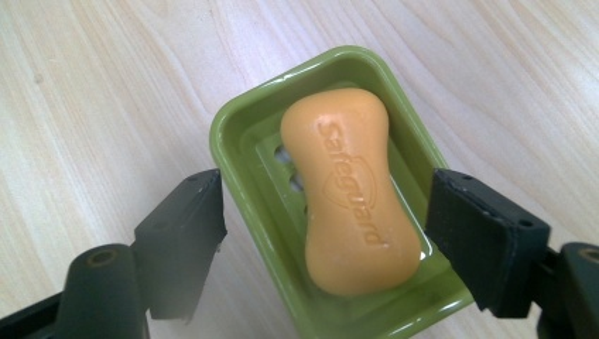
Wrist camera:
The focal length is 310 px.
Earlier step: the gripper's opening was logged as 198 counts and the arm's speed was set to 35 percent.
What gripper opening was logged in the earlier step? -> The gripper's opening was logged as 198 counts.
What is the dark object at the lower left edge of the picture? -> It is one of the gripper's black fingers.
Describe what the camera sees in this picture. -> An orange bar with a brand name pressed into it rests in a green dish with rounded corners. The dish is on a pale wood-grain surface, and the dark fingers of a gripper are on either side of it.
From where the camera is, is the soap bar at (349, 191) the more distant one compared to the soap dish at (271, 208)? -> no
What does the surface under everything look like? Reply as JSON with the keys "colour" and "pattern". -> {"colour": "light beige", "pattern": "wood grain"}
